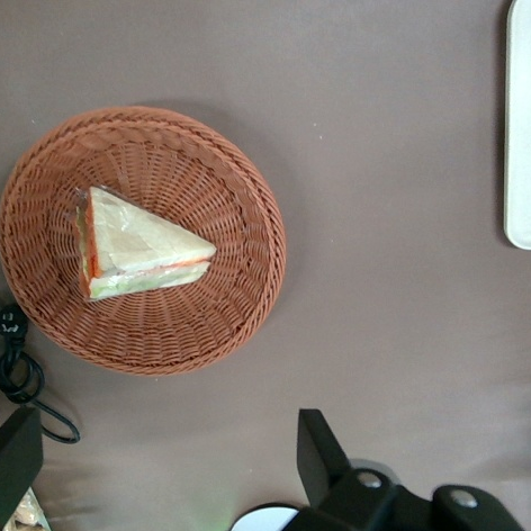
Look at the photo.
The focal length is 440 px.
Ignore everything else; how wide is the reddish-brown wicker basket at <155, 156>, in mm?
288mm

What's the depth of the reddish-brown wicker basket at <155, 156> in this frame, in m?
0.441m

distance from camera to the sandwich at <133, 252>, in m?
0.391m

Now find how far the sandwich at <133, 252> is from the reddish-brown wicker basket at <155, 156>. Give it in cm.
11.2cm

